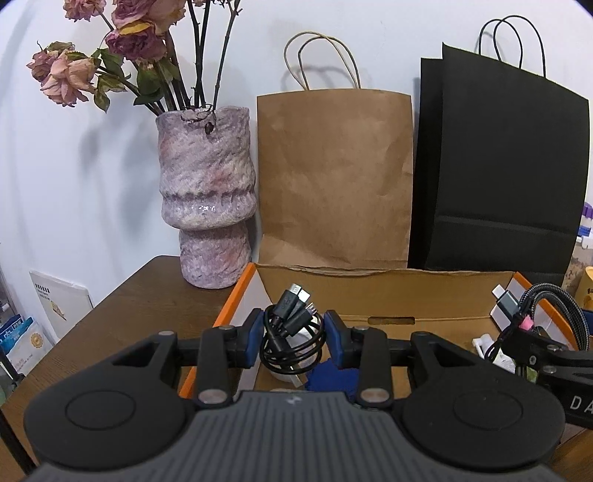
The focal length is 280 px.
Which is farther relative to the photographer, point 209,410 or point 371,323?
point 371,323

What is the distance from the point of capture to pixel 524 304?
12.2cm

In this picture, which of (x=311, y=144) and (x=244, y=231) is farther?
(x=244, y=231)

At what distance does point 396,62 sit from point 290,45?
15.8 cm

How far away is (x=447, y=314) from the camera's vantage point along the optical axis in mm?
303

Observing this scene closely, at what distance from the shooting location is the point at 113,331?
0.282 m

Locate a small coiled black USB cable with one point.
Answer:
(287, 336)

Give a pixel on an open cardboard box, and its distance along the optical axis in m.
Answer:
(371, 293), 0.303 m

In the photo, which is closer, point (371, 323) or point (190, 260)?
point (371, 323)

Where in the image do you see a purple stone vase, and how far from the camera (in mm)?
(206,208), 320 mm

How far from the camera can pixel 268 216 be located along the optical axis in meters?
0.390

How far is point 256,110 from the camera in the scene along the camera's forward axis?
37.8 centimetres

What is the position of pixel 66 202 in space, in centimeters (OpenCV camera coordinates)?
(-58.9, -11.6, 52.6)

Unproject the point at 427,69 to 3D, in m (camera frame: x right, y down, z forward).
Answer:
(0.170, -0.229, 0.272)

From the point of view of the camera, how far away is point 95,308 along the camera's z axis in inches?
12.55

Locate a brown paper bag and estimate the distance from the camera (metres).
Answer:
(334, 178), 0.337 metres

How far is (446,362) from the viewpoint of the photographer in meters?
0.079

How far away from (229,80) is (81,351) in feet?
1.417

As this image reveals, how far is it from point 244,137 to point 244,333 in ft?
0.923

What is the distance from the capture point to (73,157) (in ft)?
1.544

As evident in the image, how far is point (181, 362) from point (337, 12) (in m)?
0.452
